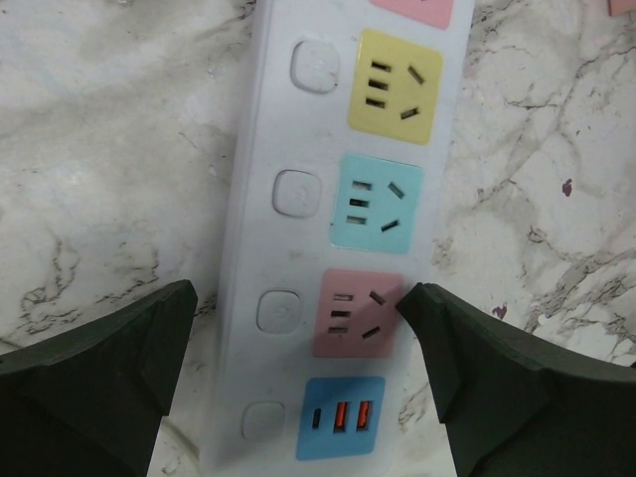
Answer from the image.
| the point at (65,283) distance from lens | 14.0 centimeters |
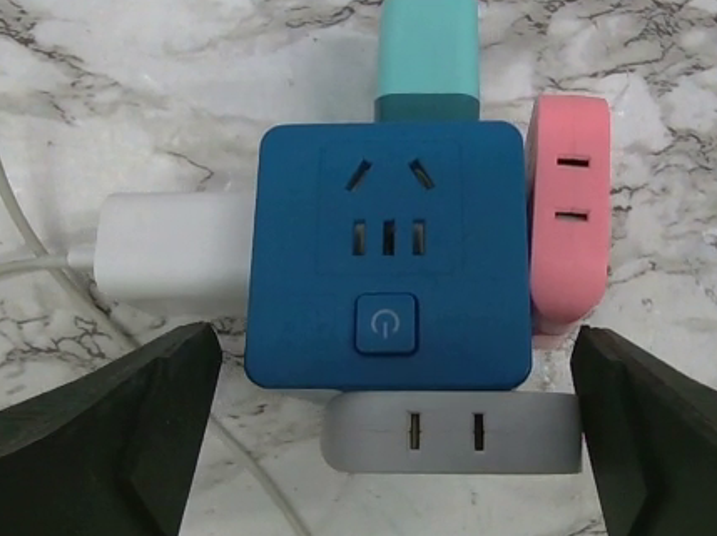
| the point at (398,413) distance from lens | 13.4 centimeters |
